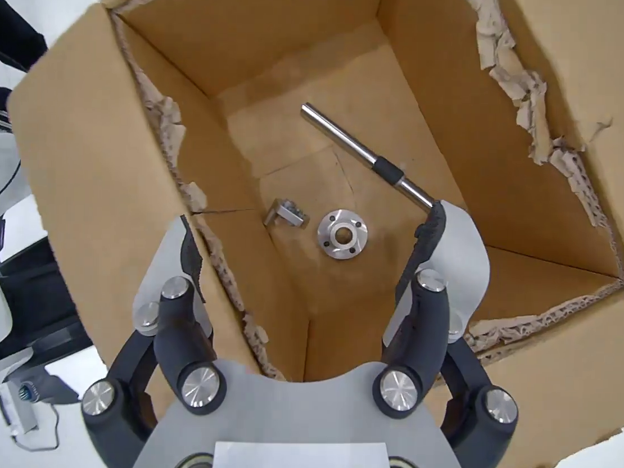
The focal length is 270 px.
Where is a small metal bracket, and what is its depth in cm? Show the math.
Position in the image: (285, 209)
Edge pixels: (267, 212), (305, 214)
Apparent span = √((305 - 267)² + (214 - 212)²) = 38 px
True span ≈ 4.3 cm
Distance from the camera = focal length × true span / apparent span = 270 × 4.3 / 38 = 30.6 cm
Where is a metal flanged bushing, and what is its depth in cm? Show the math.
Position in the image: (342, 231)
Edge pixels: (324, 252), (360, 216)
Apparent span = √((360 - 324)² + (252 - 216)²) = 51 px
True span ≈ 5.6 cm
Distance from the camera = focal length × true span / apparent span = 270 × 5.6 / 51 = 29.6 cm
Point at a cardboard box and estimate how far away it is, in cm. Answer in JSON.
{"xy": [225, 21], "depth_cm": 21.7}
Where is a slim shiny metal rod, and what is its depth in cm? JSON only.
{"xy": [310, 112], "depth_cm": 30.5}
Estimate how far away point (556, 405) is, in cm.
14.6
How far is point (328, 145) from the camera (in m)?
0.317
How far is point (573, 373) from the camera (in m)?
0.145
